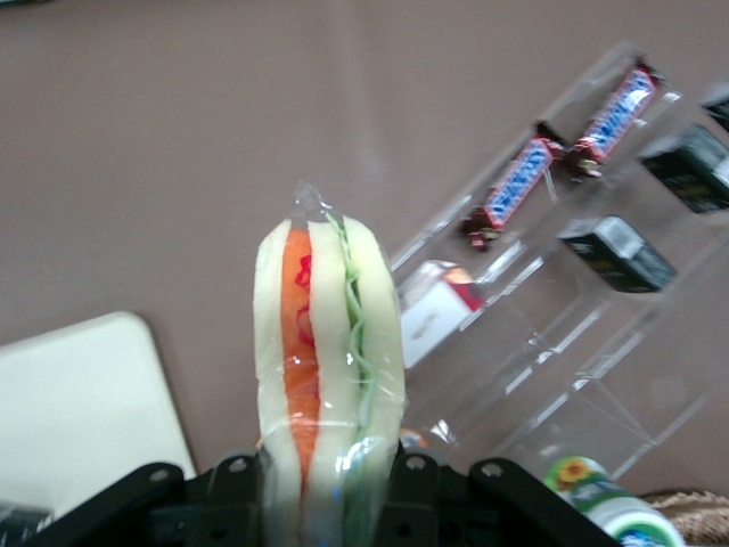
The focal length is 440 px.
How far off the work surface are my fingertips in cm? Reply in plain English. I'd estimate 33.0 cm.
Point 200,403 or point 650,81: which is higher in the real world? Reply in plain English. Point 650,81 is higher.
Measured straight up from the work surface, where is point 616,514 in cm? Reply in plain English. Its height is 22.3 cm.
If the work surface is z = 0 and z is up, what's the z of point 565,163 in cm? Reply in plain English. It's 3.6 cm up.
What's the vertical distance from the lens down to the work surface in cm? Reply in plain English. The camera is at 48.4 cm.
